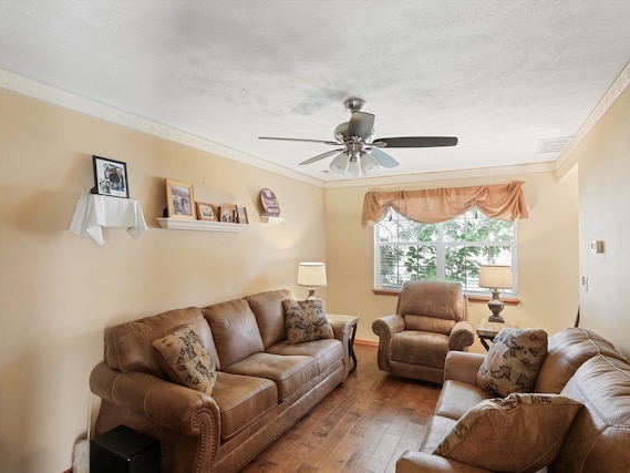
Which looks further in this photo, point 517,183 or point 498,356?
point 517,183

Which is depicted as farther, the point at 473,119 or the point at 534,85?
the point at 473,119

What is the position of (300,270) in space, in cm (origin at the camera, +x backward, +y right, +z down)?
(-419, -18, 43)

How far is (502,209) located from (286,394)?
3.41 m

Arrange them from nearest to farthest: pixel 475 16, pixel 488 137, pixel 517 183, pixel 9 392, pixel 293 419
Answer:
pixel 475 16 → pixel 9 392 → pixel 293 419 → pixel 488 137 → pixel 517 183

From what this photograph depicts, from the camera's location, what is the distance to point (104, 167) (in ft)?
7.80

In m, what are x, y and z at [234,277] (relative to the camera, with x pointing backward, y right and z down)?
(-3.58, -0.86, 0.44)

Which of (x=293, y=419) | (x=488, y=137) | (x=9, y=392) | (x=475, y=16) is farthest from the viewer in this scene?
(x=488, y=137)

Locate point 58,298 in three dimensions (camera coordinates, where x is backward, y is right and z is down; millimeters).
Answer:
(-2141, -1640, 396)

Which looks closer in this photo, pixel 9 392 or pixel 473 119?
pixel 9 392

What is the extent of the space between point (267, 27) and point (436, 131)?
193 centimetres

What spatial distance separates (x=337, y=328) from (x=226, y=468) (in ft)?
5.95

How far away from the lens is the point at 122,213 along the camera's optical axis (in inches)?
93.4

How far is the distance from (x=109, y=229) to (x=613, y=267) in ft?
11.2

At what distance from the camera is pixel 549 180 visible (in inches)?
161

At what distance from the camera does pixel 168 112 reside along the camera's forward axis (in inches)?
100

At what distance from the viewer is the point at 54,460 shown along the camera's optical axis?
2125 millimetres

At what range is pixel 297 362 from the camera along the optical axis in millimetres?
2807

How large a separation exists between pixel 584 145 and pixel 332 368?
297cm

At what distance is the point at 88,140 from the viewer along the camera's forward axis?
2.32 m

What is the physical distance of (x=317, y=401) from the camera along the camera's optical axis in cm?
299

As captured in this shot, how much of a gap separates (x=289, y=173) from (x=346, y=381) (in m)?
2.64

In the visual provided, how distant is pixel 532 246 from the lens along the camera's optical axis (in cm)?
418
